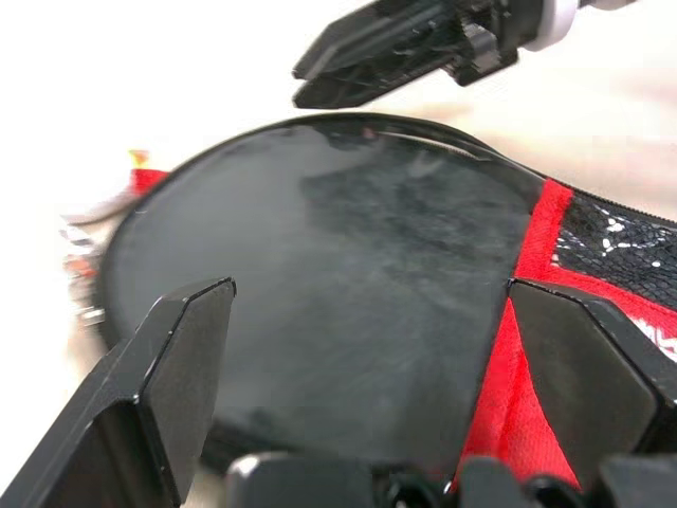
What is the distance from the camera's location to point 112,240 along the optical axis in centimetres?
18.8

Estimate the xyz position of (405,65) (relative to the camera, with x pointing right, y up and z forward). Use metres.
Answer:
(0.031, 0.089, 0.195)

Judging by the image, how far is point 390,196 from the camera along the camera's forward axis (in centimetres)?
20.1

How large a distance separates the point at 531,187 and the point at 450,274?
0.203 ft

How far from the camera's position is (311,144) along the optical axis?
21.6 cm

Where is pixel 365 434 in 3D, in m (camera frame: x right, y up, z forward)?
(0.008, -0.053, 0.123)

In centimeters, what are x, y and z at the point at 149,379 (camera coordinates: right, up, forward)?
(-2.8, -1.8, 6.1)

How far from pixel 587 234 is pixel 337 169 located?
0.384ft

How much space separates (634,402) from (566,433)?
0.019 meters

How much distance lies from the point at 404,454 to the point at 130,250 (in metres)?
0.140

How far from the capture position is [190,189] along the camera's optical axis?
19.5cm

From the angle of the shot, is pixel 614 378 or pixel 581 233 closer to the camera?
pixel 614 378

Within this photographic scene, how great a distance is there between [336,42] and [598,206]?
133 mm

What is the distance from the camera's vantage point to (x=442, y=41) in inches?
7.32

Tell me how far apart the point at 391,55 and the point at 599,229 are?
11.5cm

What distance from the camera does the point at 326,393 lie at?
13.2cm

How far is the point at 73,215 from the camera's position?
0.214 meters

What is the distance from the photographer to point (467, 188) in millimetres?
197

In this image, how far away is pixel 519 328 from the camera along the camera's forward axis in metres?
0.099

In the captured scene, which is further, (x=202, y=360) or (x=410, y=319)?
(x=410, y=319)

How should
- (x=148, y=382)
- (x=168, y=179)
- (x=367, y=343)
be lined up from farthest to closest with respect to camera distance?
1. (x=168, y=179)
2. (x=367, y=343)
3. (x=148, y=382)

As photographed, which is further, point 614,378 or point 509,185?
point 509,185

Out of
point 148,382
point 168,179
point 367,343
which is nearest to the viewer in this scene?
point 148,382
